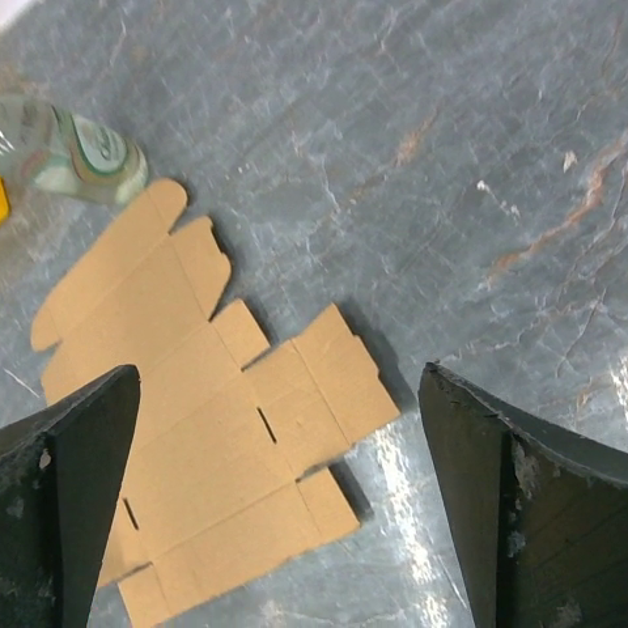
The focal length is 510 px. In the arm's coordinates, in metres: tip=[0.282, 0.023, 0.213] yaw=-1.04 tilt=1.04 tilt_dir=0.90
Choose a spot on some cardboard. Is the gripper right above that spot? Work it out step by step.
Cardboard: at (221, 500)
Going straight down, the gripper lands at: (447, 357)
Gap right in the image ≈ -0.180 m
Gap up in the image ≈ -0.116 m
Image right, in the arm's axes = (cos(yaw), sin(yaw)) = (cos(-1.04), sin(-1.04)) = (0.506, -0.862)
Image up, in the arm's axes = (-sin(yaw), cos(yaw)) = (0.862, 0.506)
Move = gap right · image right + gap up · image up = -0.180 · (0.506, -0.862) + (-0.116) · (0.862, 0.506) = (-0.191, 0.096) m
New position = tip + move = (0.282, 0.023) + (-0.191, 0.096) = (0.091, 0.119) m
Length of the move = √((-0.191)² + 0.096²) = 0.214 m
Lined up (within 0.02 m)? 0.214 ≥ 0.02, so no
